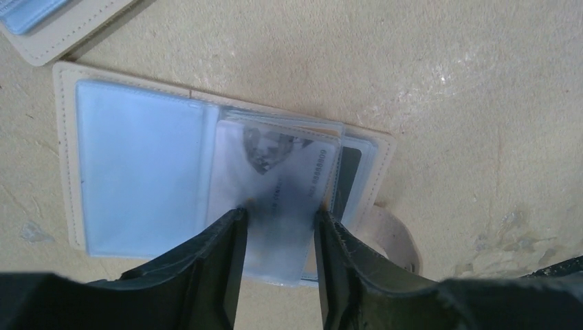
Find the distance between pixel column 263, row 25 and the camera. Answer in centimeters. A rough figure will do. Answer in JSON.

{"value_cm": 13}

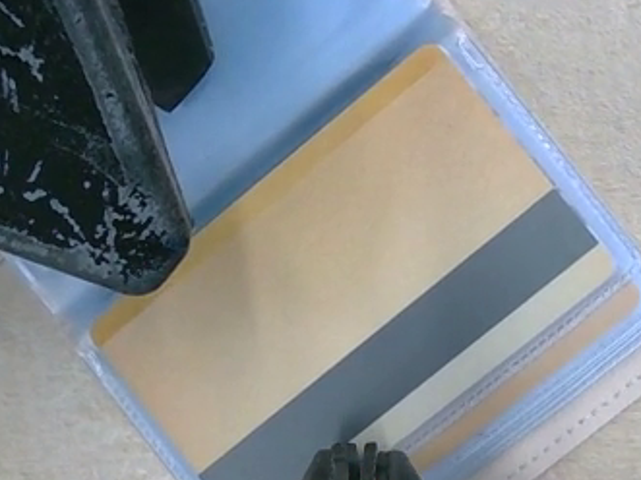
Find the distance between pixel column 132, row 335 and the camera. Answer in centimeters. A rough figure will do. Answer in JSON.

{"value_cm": 16}

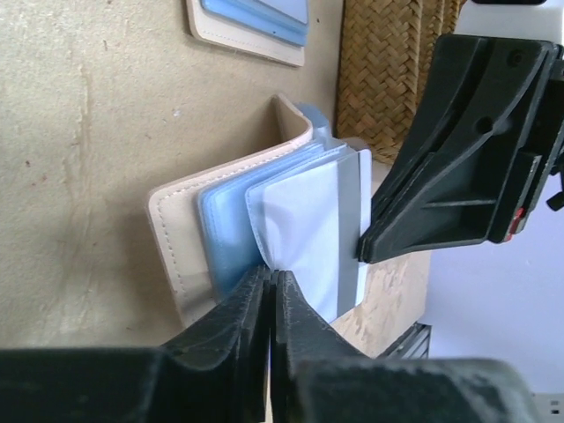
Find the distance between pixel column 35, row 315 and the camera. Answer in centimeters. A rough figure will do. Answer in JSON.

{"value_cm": 13}

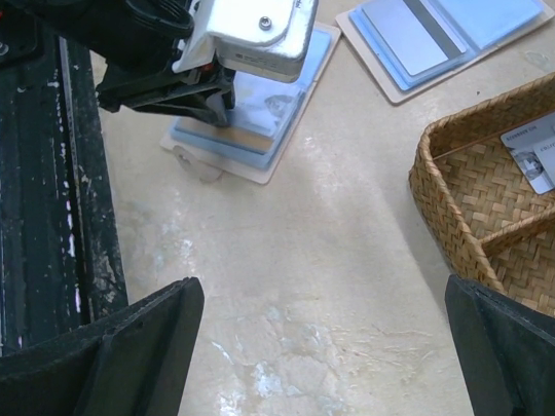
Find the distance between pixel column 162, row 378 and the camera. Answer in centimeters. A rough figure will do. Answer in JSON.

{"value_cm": 12}

